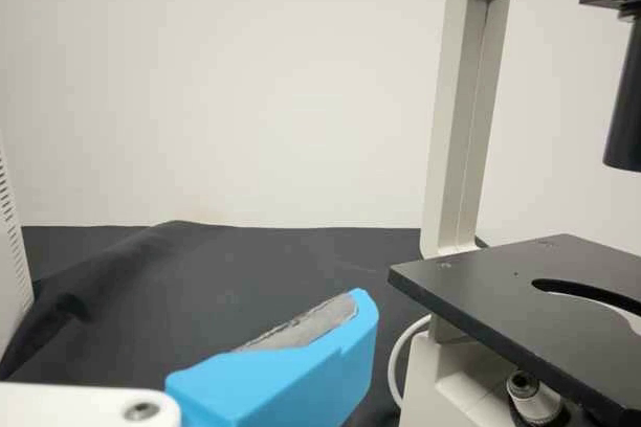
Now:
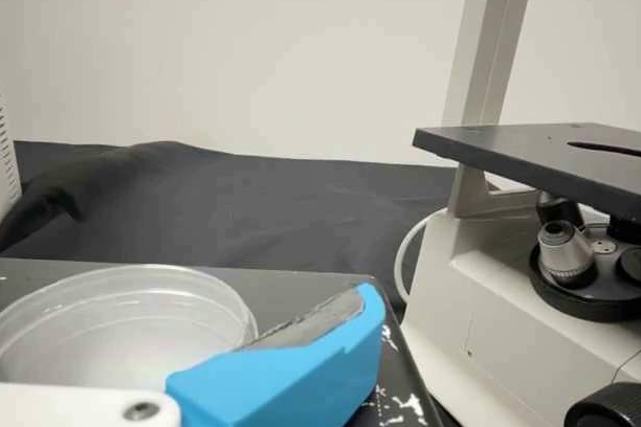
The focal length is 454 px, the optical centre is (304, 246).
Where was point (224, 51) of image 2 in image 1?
[226, 139]
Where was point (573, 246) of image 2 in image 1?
[540, 398]
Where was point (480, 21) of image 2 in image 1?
[441, 169]
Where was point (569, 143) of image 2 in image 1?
[533, 283]
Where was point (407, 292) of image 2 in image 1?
[401, 397]
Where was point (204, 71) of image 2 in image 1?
[208, 158]
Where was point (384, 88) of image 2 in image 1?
[379, 165]
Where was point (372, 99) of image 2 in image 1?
[367, 176]
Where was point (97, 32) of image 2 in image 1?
[107, 128]
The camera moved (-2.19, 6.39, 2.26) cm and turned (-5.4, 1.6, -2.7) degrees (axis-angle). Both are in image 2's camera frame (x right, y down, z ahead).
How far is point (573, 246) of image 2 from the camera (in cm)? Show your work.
In image 1: (540, 398)
Lens distortion: small
Corrected for the turn = (540, 398) rotated by (5.4, -1.6, 2.7) degrees = (512, 360)
Shift in y = 360 − 246 = 114 px
Pixels from centre = 360 − 246 = 114 px
Depth = (focal length × move down − pixels from centre × move ahead) ÷ shift = (454 × 6.39 − 114 × 2.26) ÷ 114 = (2901.06 − 257.64) ÷ 114 = 2643.42 ÷ 114 = 23.2 cm
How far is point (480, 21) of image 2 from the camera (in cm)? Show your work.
In image 1: (441, 169)
Lens distortion: small
Corrected for the turn = (441, 169) rotated by (5.4, -1.6, 2.7) degrees = (434, 131)
Shift in y = 131 − 21 = 110 px
Pixels from centre = 131 − 246 = -115 px
Depth = (focal length × move down − pixels from centre × move ahead) ÷ shift = (454 × 6.39 − (-115) × 2.26) ÷ 110 = (2901.06 − (-259.9)) ÷ 110 = 3160.96 ÷ 110 = 28.7 cm
